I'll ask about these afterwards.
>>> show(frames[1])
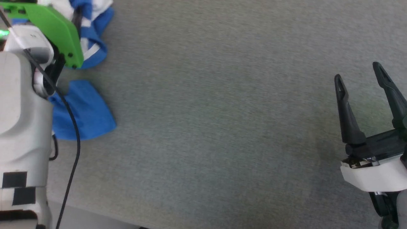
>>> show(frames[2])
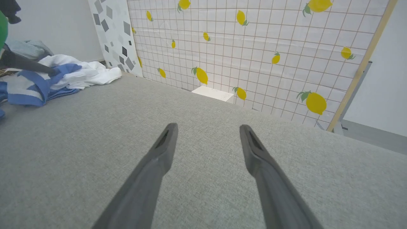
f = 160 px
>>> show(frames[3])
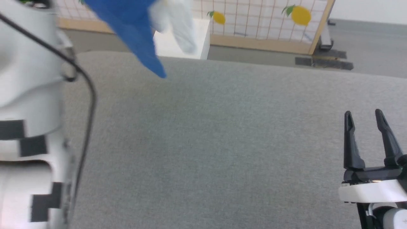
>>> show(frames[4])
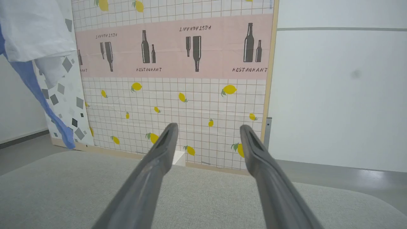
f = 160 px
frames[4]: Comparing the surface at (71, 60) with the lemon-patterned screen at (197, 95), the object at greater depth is the surface at (71, 60).
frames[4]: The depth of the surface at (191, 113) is 0.968 m.
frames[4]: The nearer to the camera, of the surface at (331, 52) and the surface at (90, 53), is the surface at (331, 52).
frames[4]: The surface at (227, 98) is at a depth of 0.881 m.
